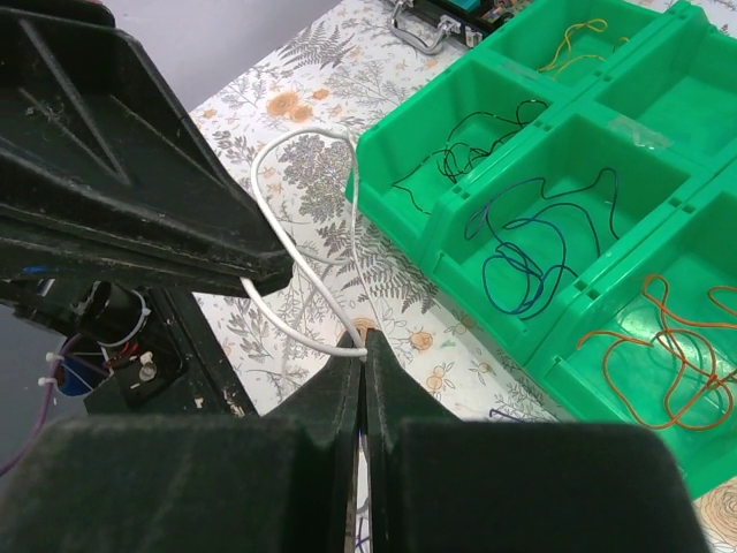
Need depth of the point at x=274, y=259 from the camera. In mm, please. About 100 mm
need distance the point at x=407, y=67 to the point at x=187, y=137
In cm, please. About 52.6 cm
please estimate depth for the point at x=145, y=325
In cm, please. About 48.2 cm
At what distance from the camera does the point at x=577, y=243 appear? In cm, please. About 39.0 cm
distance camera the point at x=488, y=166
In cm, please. About 36.1 cm
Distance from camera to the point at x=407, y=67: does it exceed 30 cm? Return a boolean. True
